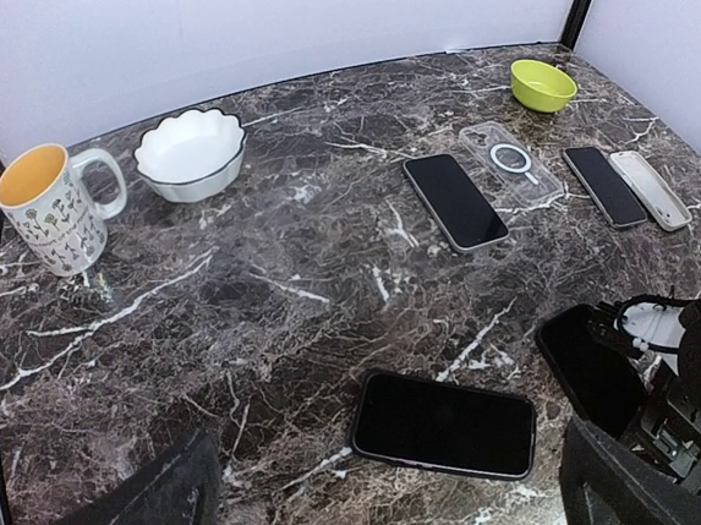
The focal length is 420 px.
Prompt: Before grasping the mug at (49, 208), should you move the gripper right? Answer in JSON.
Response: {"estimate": false}

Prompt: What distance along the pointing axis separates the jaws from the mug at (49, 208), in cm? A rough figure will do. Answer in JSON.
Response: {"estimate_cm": 22}

